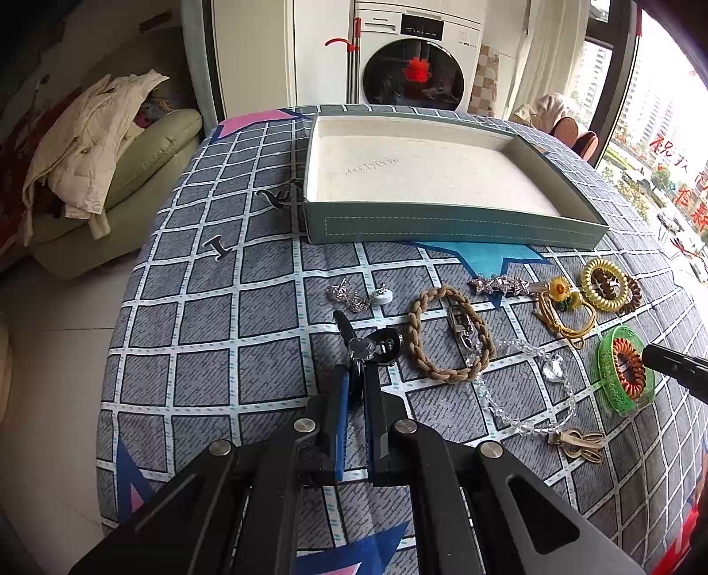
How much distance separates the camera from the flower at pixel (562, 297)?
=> 0.16 m
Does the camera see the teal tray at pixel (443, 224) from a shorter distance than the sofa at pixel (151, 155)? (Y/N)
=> Y
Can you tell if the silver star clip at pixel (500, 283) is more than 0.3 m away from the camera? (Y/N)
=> N
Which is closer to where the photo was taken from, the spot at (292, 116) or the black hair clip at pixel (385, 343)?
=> the black hair clip at pixel (385, 343)
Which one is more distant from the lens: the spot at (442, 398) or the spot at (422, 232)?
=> the spot at (422, 232)
